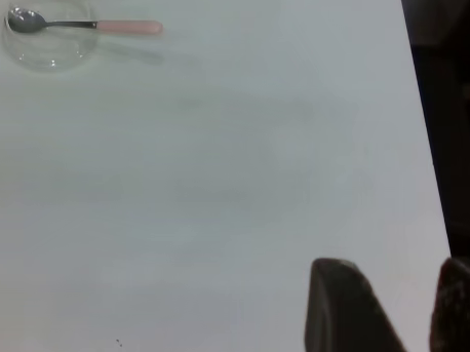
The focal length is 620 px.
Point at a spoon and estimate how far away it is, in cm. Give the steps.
Location: (24, 21)
Opposite edges: (7, 19), (156, 33)
Size in the image = √((156 − 7)² + (33 − 19)²) = 150 px
True size ≈ 13.3 cm
Depth = focal length × true size / size in the image = 620 × 13.3 / 150 = 55.0 cm
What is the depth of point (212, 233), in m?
0.477
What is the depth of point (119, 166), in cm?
49.9
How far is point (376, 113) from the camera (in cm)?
53.3
